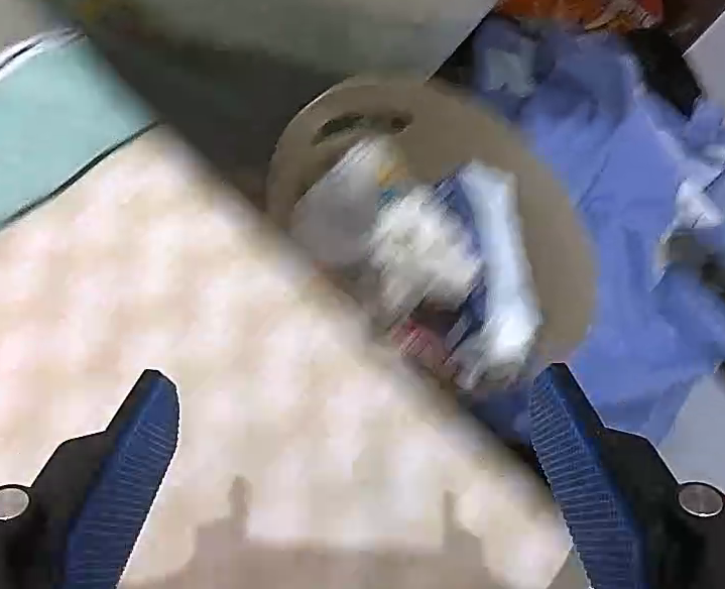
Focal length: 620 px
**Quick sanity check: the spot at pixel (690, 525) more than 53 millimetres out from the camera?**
Yes

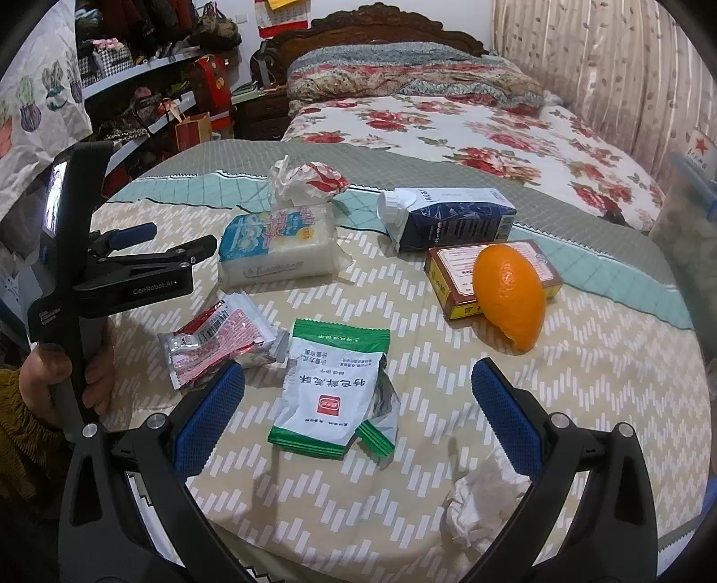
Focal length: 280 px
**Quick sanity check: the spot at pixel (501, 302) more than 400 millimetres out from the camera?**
No

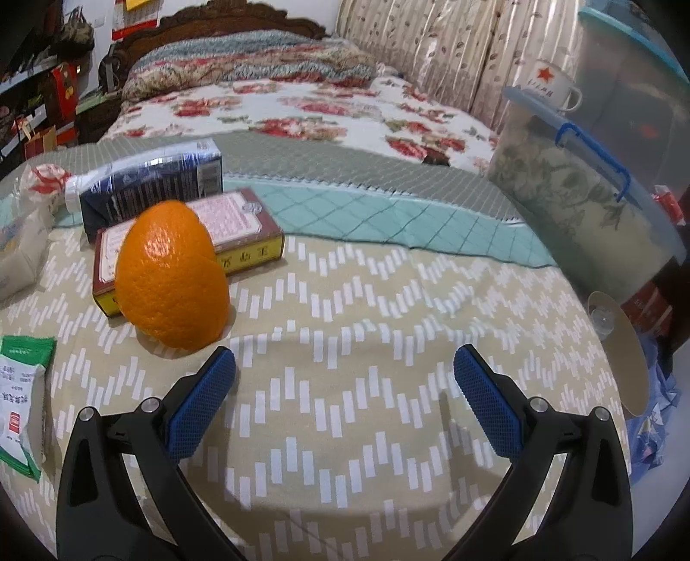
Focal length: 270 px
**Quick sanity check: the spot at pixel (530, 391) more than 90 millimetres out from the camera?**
Yes

